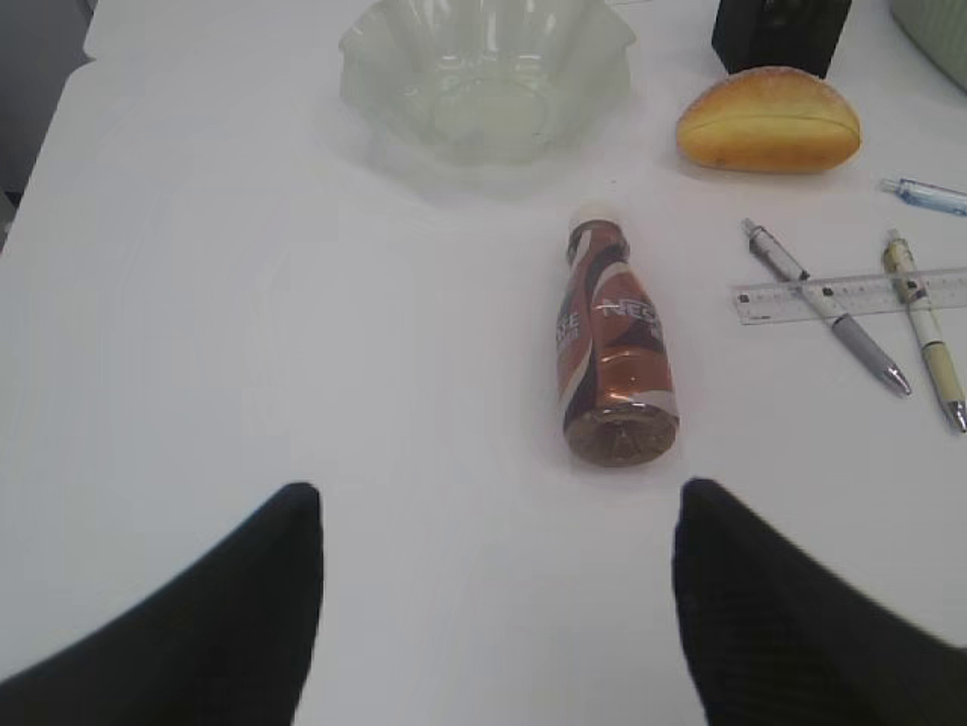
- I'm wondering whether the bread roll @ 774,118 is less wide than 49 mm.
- Nope
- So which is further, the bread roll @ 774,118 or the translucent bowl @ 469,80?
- The translucent bowl lies farther out.
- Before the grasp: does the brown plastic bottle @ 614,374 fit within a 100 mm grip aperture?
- Yep
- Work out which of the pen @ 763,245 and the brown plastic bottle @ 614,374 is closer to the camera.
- Looks like the brown plastic bottle.
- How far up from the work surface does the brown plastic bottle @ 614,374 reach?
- It stands 56 mm high.
